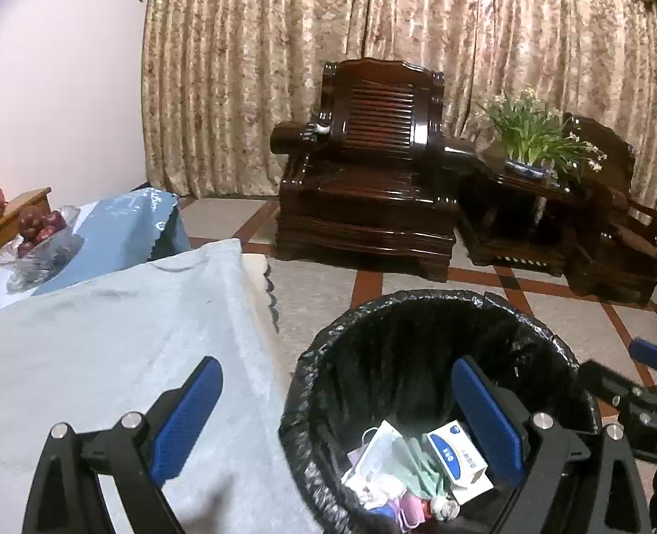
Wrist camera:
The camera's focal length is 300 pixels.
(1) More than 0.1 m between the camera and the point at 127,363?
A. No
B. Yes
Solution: B. Yes
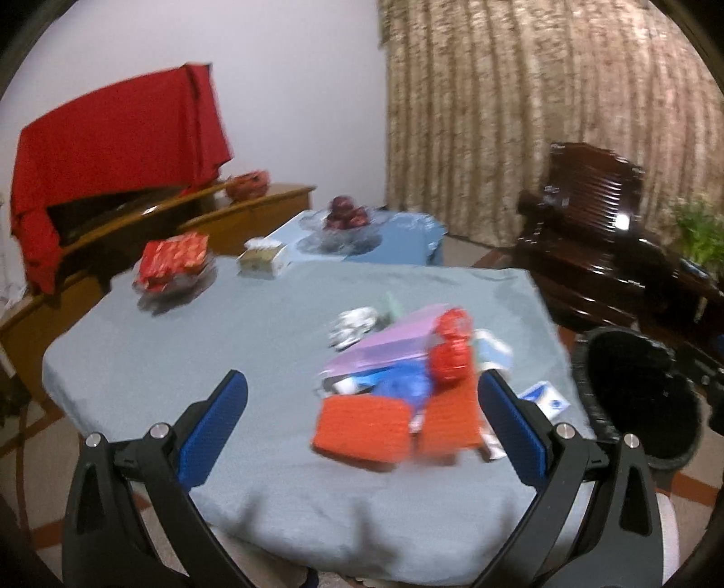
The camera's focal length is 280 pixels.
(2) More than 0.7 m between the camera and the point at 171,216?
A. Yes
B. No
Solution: A. Yes
